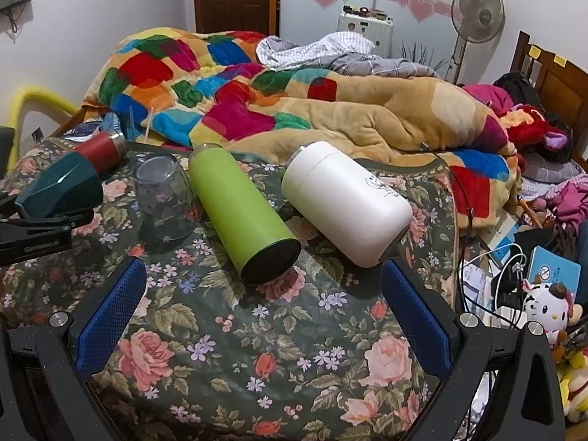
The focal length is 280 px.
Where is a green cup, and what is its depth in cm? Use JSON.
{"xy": [260, 245], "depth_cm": 23.4}
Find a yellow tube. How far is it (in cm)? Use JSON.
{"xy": [61, 104], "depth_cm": 118.8}
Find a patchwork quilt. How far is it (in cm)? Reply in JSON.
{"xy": [200, 87], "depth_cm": 82.2}
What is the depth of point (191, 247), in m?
0.305
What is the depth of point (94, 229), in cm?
32.2
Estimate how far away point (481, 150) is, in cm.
54.0
